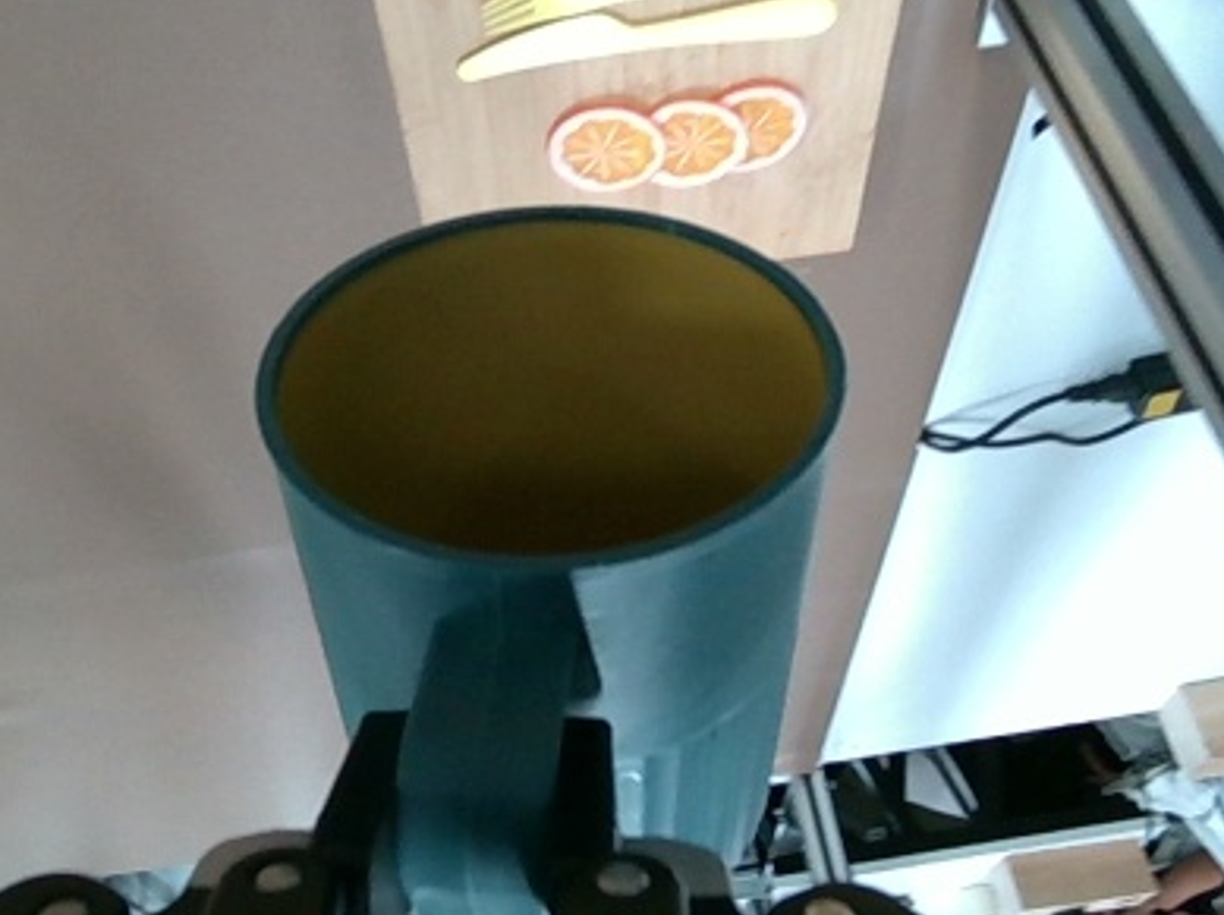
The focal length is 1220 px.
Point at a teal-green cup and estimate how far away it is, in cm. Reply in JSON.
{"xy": [552, 419], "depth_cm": 22.0}
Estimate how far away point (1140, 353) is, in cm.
86.4
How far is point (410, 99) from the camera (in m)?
0.573
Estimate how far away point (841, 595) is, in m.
1.130
